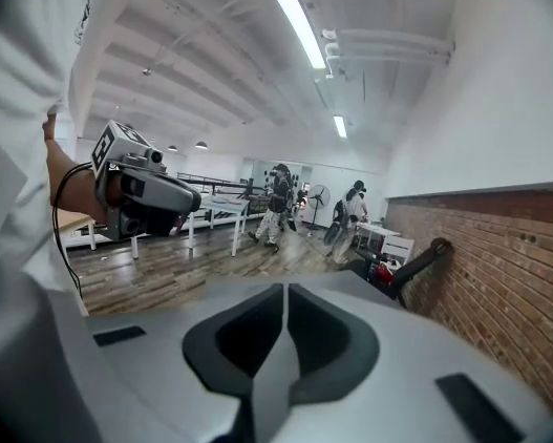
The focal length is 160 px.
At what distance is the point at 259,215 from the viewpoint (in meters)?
5.340

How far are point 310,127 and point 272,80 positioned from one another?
2.560m

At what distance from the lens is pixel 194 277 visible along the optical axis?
1.789 m

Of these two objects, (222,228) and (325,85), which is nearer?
(325,85)

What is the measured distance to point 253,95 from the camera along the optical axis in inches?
144.37

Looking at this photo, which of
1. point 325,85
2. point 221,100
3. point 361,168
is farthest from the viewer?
point 361,168

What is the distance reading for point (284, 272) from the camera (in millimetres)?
2363

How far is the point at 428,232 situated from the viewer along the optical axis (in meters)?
1.433

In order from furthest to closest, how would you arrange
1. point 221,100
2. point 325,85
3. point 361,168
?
1. point 361,168
2. point 221,100
3. point 325,85

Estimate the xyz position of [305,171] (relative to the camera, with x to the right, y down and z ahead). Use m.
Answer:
(1.059, -1.798, 5.443)

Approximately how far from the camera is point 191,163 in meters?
5.070

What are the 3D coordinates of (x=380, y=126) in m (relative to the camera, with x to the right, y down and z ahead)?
(2.688, -2.428, 3.178)

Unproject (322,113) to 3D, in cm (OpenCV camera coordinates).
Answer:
(134.2, -315.0, 390.7)

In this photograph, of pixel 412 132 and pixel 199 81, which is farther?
pixel 199 81

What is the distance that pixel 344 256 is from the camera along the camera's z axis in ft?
10.308

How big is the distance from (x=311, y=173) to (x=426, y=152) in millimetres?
4123

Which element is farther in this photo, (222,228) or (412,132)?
(222,228)

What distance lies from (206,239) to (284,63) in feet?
12.324

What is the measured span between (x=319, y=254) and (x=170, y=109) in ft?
21.699

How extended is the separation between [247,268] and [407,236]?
261.1 cm

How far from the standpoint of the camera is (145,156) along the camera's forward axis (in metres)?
0.191

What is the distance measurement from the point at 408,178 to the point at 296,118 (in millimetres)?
4075

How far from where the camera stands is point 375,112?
267.4cm
